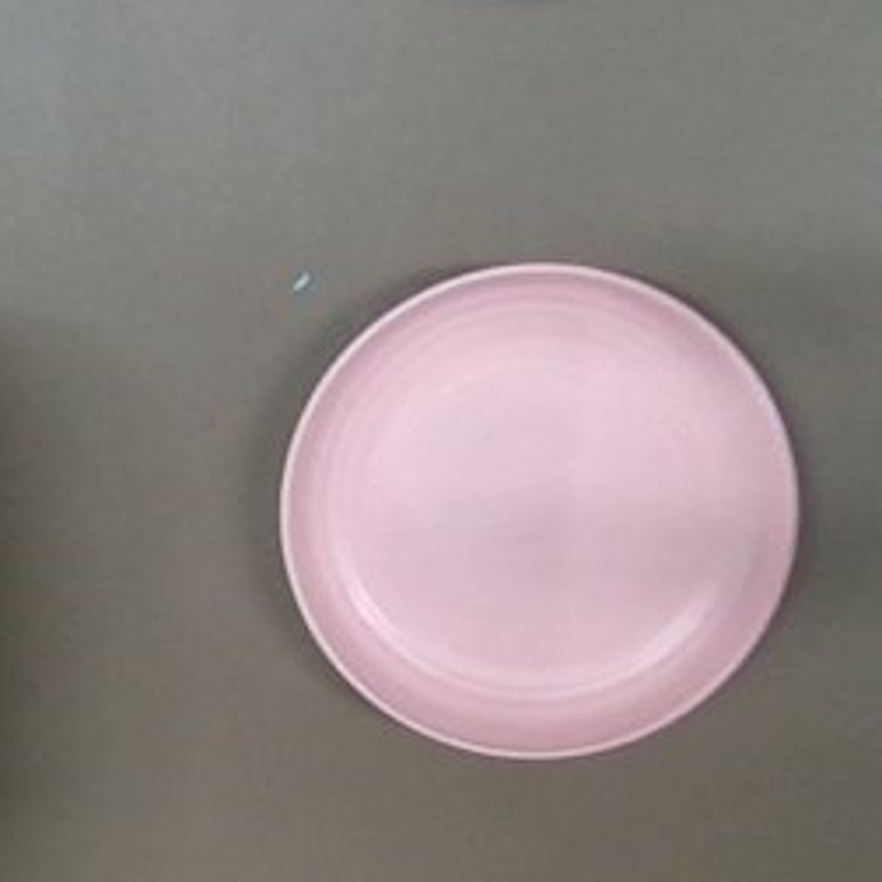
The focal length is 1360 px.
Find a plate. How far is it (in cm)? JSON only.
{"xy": [537, 516], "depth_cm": 54.7}
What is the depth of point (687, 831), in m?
0.58
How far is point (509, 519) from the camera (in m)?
0.55
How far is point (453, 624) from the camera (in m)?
0.56
